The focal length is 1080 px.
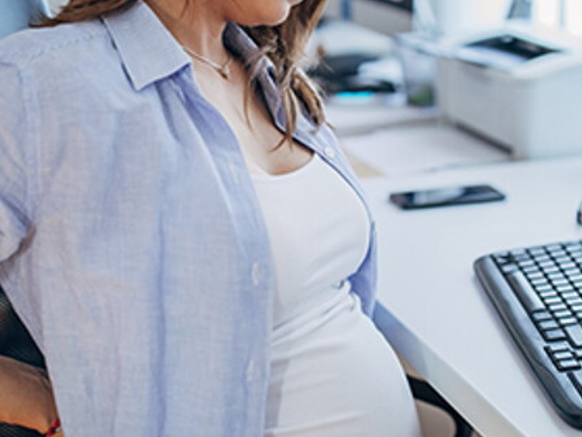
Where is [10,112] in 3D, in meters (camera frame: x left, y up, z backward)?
(0.23, 0.09, -0.88)

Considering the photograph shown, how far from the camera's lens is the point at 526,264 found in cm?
128

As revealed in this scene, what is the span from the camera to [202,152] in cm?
98

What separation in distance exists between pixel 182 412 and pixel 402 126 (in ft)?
4.34

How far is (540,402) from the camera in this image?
101 cm

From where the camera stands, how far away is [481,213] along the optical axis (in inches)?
61.4

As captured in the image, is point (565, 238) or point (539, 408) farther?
point (565, 238)

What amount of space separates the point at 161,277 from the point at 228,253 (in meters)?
0.06

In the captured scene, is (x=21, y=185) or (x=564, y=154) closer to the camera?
(x=21, y=185)

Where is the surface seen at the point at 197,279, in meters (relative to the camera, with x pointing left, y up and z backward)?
(0.08, -0.05, -0.95)

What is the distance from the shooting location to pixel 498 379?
1063mm

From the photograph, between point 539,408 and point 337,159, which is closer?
point 539,408

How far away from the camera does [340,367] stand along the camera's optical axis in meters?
1.09

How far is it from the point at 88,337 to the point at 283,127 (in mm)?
409

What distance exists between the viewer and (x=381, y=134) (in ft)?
6.96

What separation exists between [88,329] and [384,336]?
431 mm

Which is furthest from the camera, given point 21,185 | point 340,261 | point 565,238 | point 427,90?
point 427,90

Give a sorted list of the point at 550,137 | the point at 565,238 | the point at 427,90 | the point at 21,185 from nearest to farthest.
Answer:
the point at 21,185 → the point at 565,238 → the point at 550,137 → the point at 427,90

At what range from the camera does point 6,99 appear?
34.9 inches

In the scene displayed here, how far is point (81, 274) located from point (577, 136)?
1.19 m

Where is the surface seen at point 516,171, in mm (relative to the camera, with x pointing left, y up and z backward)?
(-369, 77, -1758)

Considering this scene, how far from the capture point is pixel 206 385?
0.96 m

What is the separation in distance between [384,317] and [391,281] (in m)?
0.08
